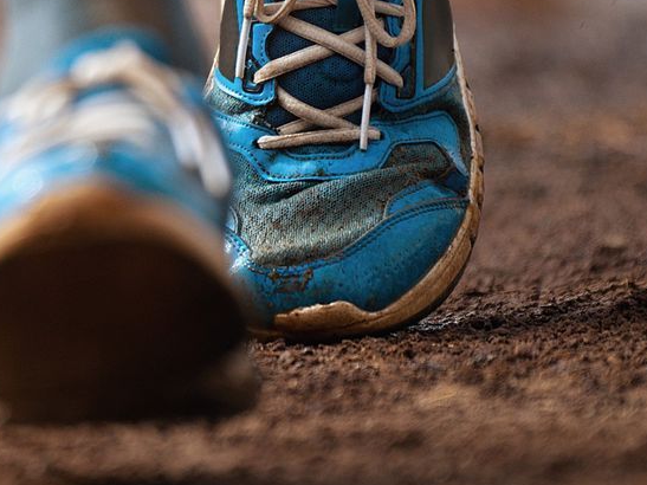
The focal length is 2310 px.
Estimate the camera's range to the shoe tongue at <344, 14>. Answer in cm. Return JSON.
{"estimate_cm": 96.7}

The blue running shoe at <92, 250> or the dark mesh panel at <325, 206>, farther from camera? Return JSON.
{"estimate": "dark mesh panel"}

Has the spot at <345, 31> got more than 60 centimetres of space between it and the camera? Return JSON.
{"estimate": true}

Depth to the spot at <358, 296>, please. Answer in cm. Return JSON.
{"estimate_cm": 94.1}

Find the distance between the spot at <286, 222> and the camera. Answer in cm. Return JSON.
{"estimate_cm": 95.4}

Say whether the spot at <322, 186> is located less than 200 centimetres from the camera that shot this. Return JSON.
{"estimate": true}

